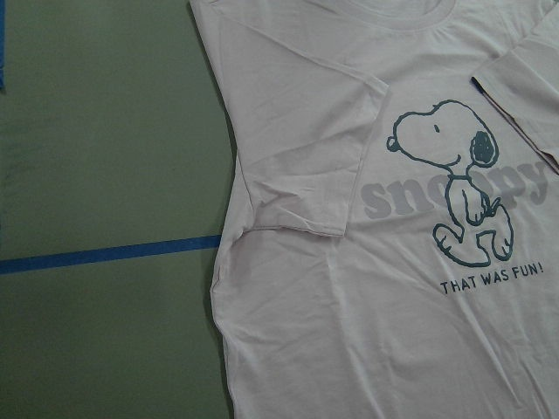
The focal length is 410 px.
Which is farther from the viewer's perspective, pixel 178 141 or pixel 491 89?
pixel 491 89

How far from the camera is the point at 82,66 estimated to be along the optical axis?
354mm

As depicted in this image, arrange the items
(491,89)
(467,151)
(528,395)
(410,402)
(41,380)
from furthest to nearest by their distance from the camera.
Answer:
(491,89) → (467,151) → (528,395) → (410,402) → (41,380)

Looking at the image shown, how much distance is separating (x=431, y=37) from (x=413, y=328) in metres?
0.309

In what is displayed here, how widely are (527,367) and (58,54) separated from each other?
0.489 m

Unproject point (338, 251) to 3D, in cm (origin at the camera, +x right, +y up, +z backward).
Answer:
(5.0, -3.4, -34.6)

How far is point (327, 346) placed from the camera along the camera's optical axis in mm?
320

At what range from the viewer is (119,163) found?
0.335 meters

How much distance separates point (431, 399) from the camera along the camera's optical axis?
1.065ft

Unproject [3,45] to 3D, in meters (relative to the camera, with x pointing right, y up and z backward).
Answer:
(-0.236, 0.143, -0.346)

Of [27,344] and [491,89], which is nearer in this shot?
[27,344]

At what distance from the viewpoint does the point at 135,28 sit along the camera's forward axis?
1.232 ft

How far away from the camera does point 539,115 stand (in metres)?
0.436

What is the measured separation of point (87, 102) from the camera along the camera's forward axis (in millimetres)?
345

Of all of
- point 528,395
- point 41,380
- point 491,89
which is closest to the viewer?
point 41,380

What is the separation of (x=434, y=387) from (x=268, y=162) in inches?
9.10

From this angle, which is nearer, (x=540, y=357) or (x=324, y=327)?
(x=324, y=327)

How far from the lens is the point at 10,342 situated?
281 millimetres

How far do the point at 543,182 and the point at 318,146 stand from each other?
0.238m

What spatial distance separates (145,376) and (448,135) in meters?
0.349

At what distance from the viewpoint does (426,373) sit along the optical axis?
33.0 cm

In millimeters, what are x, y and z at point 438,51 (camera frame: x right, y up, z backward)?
(170, 173, -437)

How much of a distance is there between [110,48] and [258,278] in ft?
0.802
